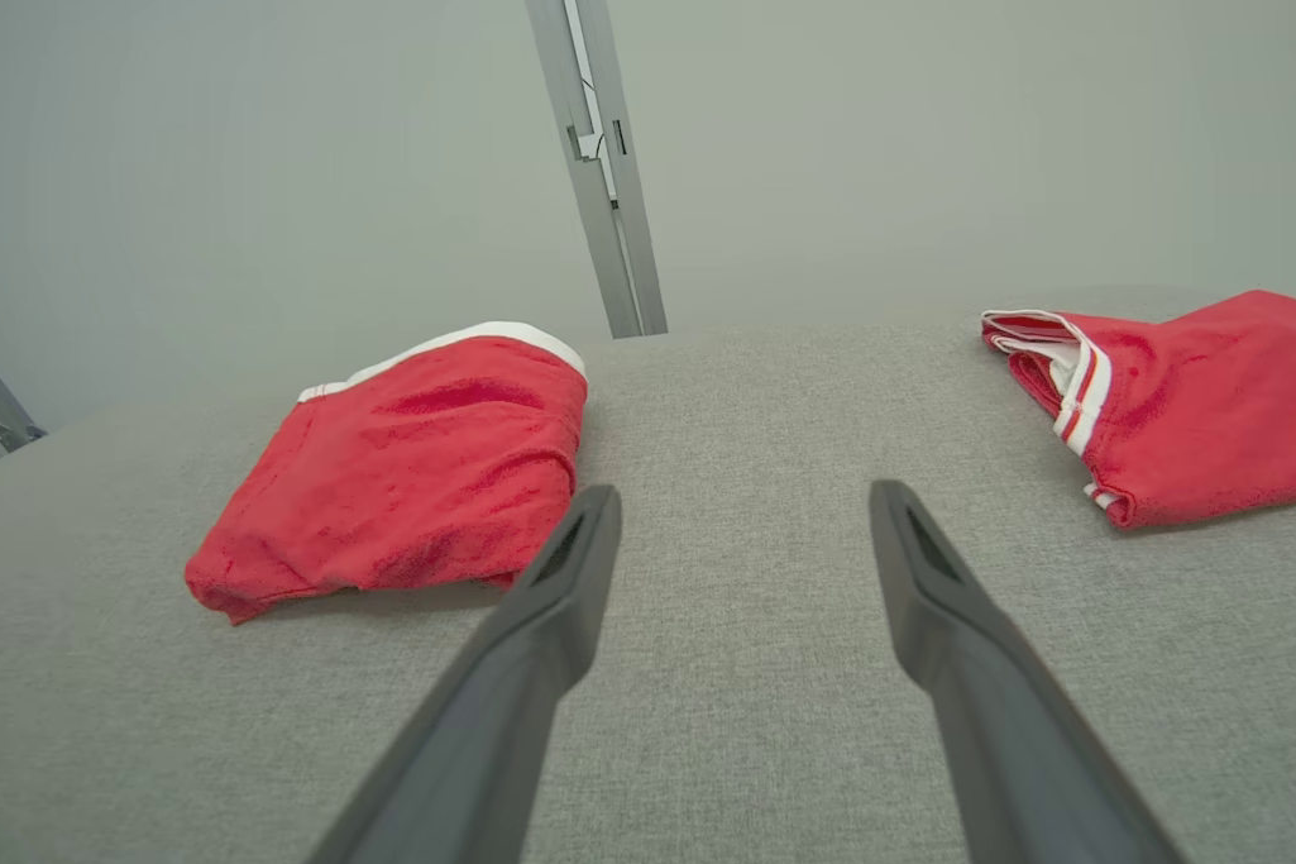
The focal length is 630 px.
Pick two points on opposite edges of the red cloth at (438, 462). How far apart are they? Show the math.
Actual size ≈ 17.1 cm
Endpoints: (236, 491), (578, 443)
Size in the image = sqrt((578 - 236)^2 + (491 - 443)^2) = 345 px
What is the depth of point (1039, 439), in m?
0.301
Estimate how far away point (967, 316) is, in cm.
44.4
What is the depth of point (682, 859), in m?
0.178
